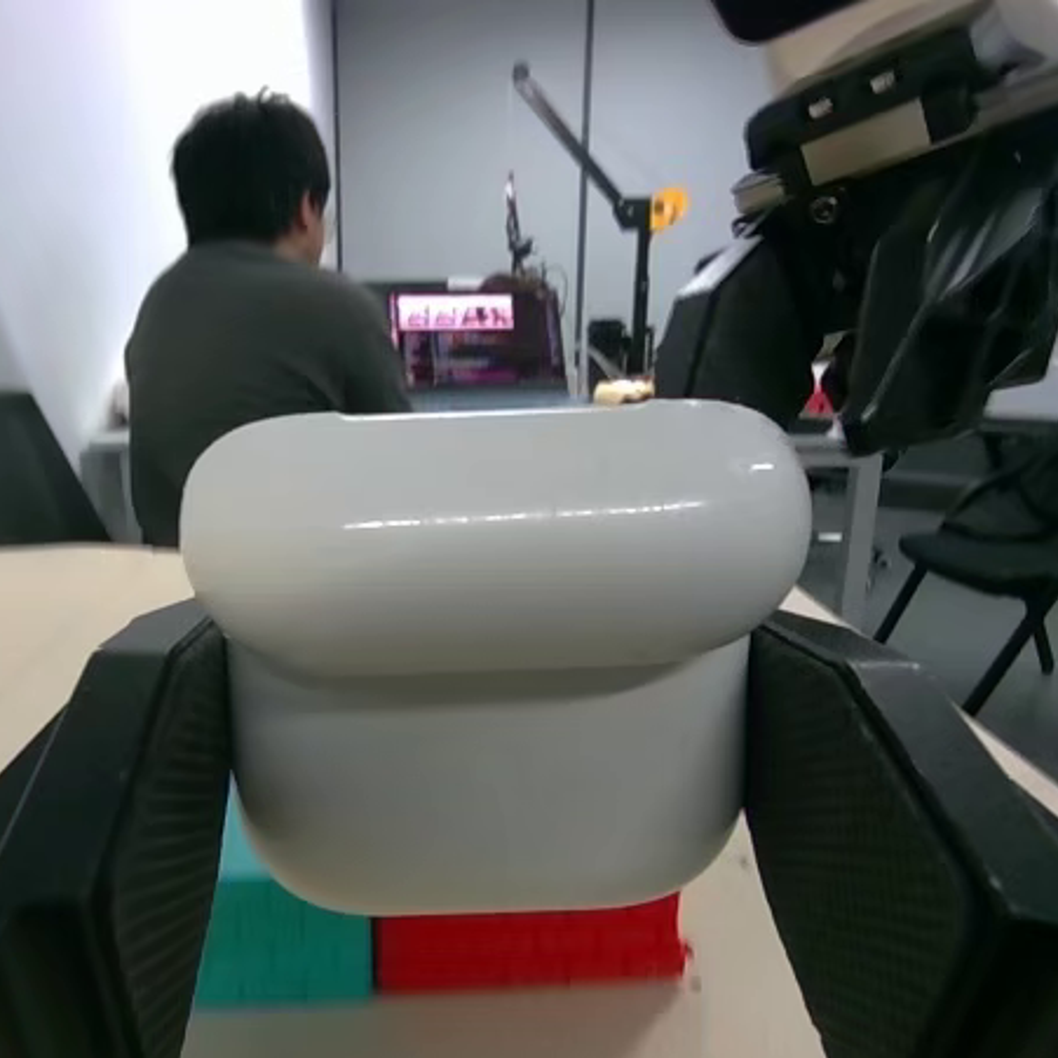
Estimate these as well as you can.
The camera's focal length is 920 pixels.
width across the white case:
4.8 centimeters
